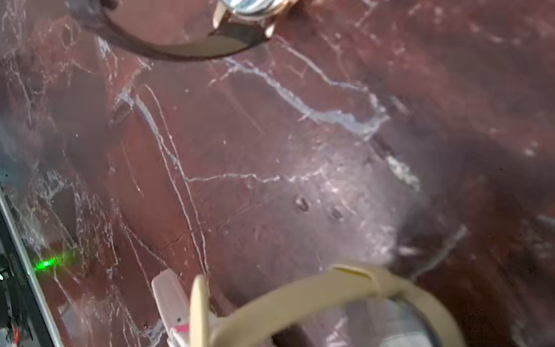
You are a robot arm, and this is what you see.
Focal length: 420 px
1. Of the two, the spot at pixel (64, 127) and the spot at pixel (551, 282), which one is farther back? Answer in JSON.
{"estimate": "spot at pixel (64, 127)"}
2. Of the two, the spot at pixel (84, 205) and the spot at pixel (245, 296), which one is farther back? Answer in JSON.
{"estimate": "spot at pixel (84, 205)"}
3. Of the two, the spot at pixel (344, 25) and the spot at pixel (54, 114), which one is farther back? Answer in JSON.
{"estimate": "spot at pixel (54, 114)"}
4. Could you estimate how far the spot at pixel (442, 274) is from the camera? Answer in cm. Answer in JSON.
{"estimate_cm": 11.7}
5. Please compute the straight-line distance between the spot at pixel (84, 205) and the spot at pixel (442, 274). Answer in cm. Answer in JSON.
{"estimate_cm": 21.1}
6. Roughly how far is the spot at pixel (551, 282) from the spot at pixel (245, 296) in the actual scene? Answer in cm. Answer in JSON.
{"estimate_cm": 9.7}
